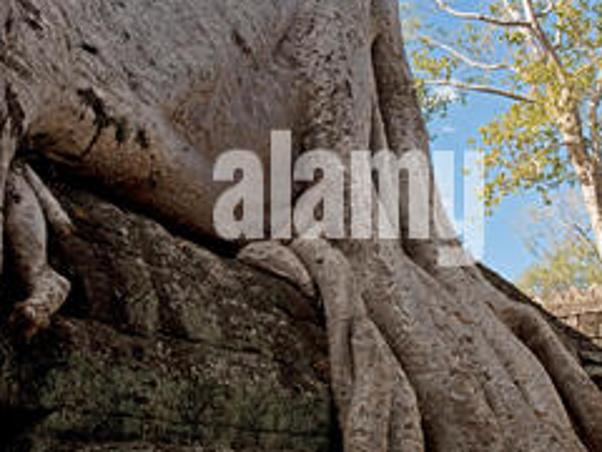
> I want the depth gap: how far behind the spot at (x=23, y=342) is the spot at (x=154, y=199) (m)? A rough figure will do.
The depth gap between the spot at (x=23, y=342) and the farther spot at (x=154, y=199) is 2.2 metres.
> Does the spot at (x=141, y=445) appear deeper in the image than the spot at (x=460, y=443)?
nope
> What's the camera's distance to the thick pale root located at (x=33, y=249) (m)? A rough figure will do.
The depth at the thick pale root located at (x=33, y=249) is 3.1 metres.
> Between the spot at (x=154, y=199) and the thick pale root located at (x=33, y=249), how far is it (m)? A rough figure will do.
From the thick pale root located at (x=33, y=249) to the spot at (x=154, y=199) it is 1.9 metres.
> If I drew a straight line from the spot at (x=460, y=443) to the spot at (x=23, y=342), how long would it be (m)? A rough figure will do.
Taking depth into account, the spot at (x=460, y=443) and the spot at (x=23, y=342) are 2.3 metres apart.
